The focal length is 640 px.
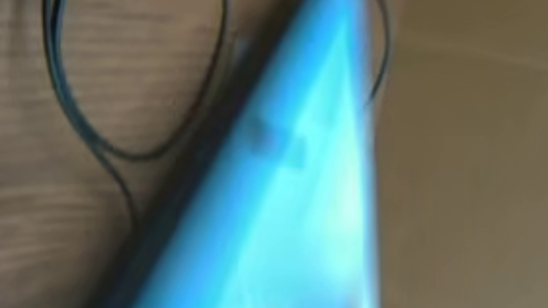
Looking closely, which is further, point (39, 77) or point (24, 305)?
point (24, 305)

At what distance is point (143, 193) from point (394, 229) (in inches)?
20.60

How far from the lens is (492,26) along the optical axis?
861 millimetres

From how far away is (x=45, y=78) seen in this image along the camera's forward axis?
403mm

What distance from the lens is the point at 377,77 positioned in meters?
0.895

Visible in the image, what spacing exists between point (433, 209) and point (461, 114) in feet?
0.477

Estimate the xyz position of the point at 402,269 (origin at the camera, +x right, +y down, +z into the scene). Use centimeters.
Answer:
(19.4, 17.4, 93.7)

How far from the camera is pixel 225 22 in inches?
21.43

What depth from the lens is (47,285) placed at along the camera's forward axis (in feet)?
1.460

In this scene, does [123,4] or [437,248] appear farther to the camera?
[437,248]

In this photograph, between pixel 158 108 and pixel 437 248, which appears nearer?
pixel 158 108

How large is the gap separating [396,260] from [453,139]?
20.1 centimetres

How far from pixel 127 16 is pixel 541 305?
0.681 meters

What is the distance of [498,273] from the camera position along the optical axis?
2.842 feet

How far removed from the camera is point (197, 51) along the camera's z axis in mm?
523

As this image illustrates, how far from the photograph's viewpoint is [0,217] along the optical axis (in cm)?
40.0

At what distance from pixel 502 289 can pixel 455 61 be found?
0.333m

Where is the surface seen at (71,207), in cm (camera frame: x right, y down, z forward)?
(-13.3, 3.6, 44.5)

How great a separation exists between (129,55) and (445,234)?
59.5cm

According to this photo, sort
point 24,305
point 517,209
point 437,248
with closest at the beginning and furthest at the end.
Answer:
point 24,305 < point 517,209 < point 437,248

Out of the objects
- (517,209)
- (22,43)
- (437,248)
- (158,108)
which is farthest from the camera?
(437,248)

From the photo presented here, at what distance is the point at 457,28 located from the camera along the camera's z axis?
886mm

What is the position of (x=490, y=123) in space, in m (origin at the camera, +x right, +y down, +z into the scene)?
(0.307, -0.043, 0.865)
